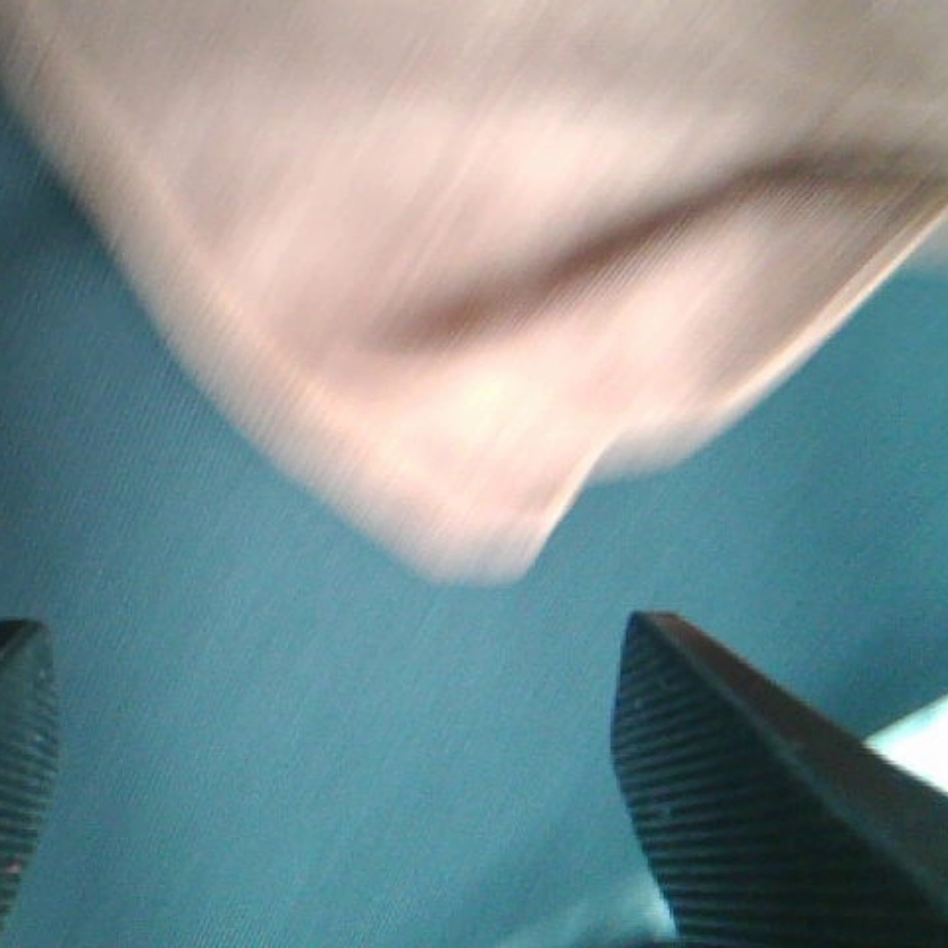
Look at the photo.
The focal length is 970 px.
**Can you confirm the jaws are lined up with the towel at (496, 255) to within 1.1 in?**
no

